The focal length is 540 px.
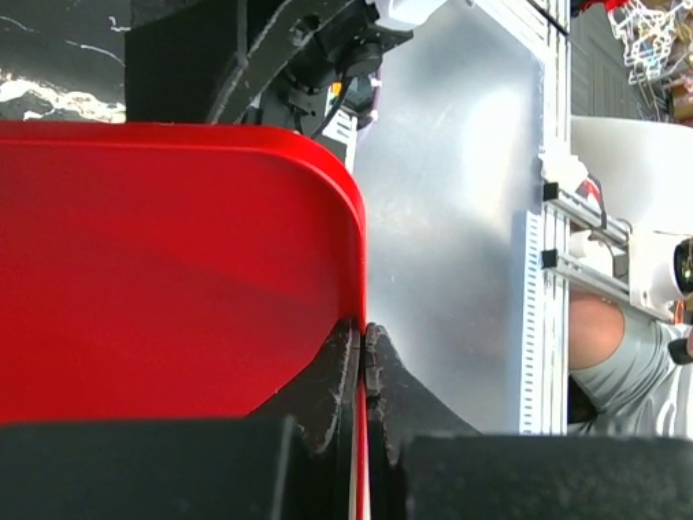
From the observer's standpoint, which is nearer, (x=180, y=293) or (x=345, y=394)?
(x=345, y=394)

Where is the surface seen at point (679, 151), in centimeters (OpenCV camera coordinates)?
(80.5, -26.3, 124.6)

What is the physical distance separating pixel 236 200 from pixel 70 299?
61 mm

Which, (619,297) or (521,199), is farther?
(619,297)

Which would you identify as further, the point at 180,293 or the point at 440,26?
the point at 440,26

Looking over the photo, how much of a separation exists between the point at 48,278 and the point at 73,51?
0.351 meters

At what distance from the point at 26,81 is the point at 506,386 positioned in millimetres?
629

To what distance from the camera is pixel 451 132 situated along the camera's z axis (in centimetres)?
70.8

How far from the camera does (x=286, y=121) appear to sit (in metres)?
0.537

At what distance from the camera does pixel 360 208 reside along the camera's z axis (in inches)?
4.66

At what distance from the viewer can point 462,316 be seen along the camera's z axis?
0.675m

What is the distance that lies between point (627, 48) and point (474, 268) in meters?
3.060

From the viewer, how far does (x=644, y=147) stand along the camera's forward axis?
125.6cm

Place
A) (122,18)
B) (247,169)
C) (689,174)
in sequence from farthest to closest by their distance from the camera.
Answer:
(689,174) → (122,18) → (247,169)

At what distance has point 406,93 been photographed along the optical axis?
0.663 m

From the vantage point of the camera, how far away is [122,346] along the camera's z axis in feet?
0.524

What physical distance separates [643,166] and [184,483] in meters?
1.421

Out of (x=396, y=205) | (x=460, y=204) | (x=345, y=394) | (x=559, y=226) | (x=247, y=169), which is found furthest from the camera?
(x=559, y=226)

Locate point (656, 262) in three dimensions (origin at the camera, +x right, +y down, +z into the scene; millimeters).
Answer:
(558, 4, 929)

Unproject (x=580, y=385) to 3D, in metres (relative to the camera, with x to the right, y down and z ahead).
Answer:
(0.423, 0.227, 0.943)

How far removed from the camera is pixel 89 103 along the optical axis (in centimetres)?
42.7

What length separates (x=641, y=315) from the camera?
0.946 metres

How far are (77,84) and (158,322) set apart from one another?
1.142 ft
